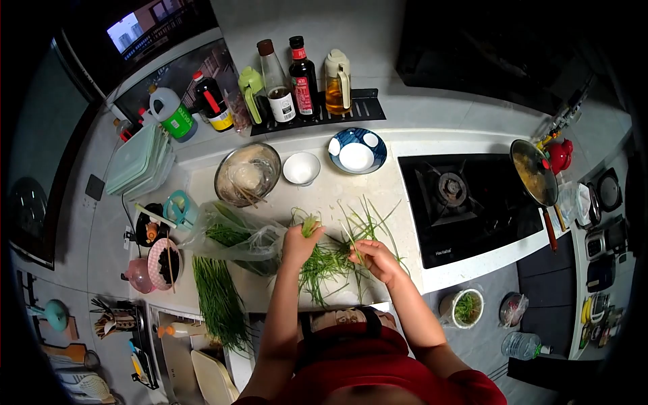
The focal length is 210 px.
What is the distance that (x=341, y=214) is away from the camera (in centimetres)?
70.2

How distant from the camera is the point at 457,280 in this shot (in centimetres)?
58.2

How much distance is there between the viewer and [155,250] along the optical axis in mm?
620

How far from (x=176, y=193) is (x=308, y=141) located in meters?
0.59

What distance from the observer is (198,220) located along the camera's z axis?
1.829ft

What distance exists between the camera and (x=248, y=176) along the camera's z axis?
28.89 inches

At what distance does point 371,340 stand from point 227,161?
0.77 meters

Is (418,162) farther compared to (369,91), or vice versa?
(418,162)

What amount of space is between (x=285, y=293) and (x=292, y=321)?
0.06m

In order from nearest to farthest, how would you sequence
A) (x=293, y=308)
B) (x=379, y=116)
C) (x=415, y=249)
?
(x=293, y=308) < (x=379, y=116) < (x=415, y=249)

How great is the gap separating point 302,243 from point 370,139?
0.50m

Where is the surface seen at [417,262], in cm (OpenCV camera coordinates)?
(30.7, 19.1, 61.8)

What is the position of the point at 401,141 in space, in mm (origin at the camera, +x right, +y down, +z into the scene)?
(313, -254, 775)

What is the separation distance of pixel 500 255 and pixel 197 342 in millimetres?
1421

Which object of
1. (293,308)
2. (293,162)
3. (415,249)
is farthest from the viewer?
(293,162)

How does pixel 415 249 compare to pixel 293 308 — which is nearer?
pixel 293 308

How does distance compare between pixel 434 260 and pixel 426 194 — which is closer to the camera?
pixel 434 260

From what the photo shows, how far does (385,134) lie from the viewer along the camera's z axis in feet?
2.49

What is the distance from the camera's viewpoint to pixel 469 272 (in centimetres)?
59.0

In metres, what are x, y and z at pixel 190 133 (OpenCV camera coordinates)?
(-0.566, -0.303, 0.714)

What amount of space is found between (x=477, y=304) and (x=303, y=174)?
1404mm

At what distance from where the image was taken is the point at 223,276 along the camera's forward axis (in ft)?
2.04

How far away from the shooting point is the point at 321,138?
76.1cm
